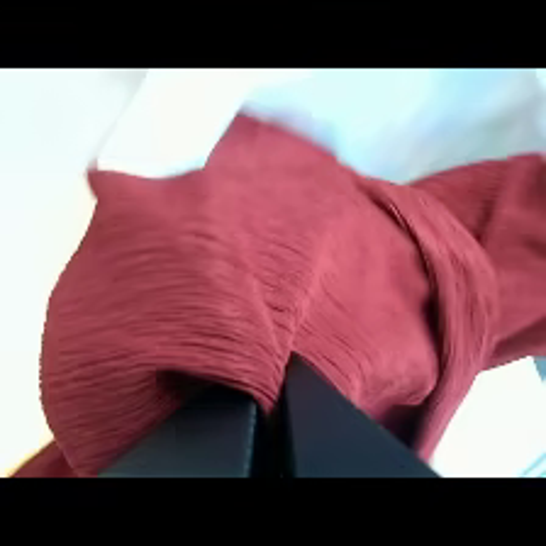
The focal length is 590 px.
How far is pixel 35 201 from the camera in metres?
0.379

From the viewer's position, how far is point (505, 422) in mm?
627

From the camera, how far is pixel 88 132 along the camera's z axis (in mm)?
398

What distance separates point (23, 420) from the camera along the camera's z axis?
372 millimetres

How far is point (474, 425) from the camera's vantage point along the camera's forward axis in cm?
60.1

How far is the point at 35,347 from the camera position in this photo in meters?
0.377

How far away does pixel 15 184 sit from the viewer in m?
0.374

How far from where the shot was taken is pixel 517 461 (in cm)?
63.7

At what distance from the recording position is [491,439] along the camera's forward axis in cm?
61.5
